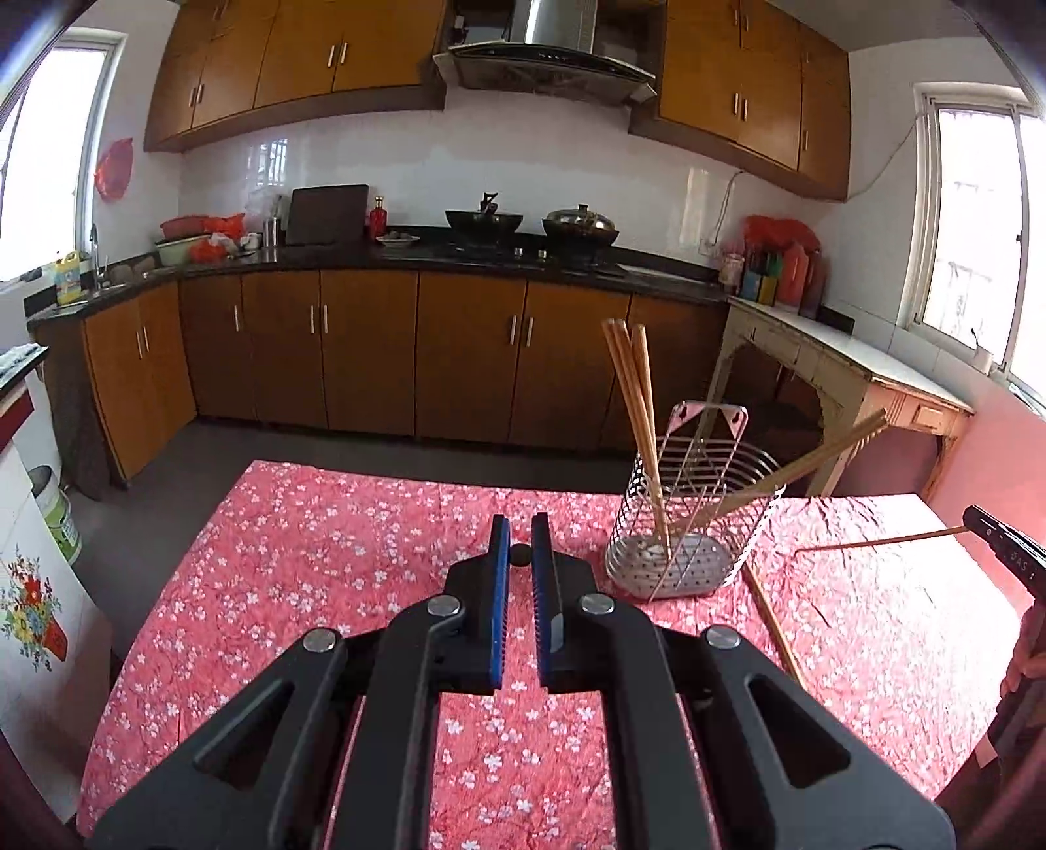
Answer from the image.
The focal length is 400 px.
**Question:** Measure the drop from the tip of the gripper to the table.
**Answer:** 19.7 centimeters

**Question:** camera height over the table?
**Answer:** 29.0 centimeters

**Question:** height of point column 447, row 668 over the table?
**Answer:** 21.8 centimeters

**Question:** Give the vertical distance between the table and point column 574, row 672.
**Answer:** 22.1 centimeters

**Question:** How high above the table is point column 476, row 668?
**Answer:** 22.0 centimeters

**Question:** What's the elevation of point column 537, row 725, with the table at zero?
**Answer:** 0.0 centimeters

